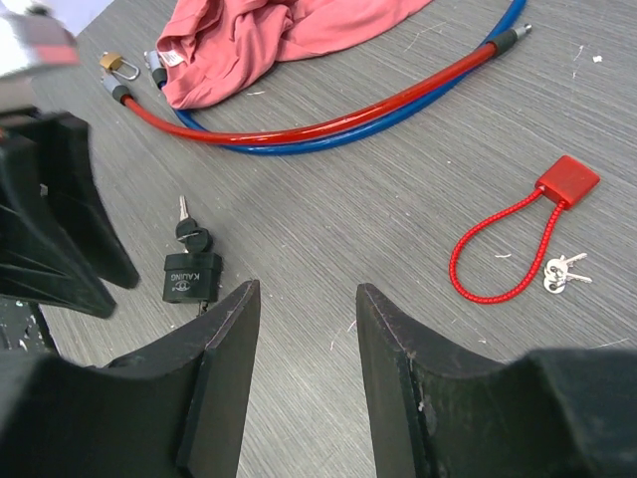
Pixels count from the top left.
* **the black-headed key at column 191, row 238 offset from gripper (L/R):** 5 inches left.
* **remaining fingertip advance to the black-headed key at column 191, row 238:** 7 inches.
